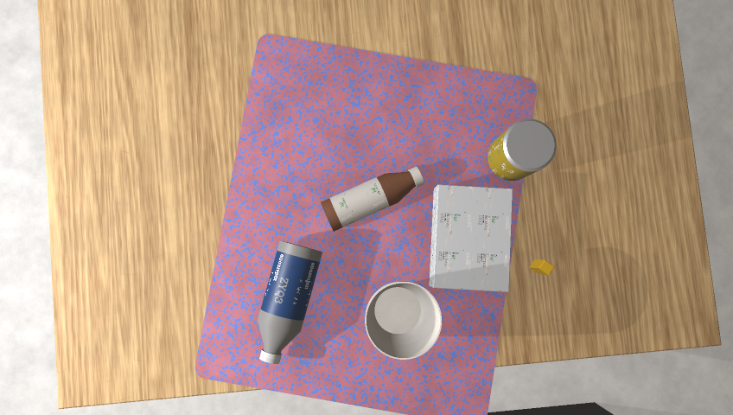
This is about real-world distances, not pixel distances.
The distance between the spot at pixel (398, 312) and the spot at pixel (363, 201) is 179 mm.
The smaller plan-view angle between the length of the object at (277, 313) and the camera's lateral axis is 75°.
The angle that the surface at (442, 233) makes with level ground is 0°.
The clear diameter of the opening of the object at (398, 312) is 96 mm.
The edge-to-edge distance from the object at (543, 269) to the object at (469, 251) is 43 mm.
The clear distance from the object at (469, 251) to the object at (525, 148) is 19 mm.
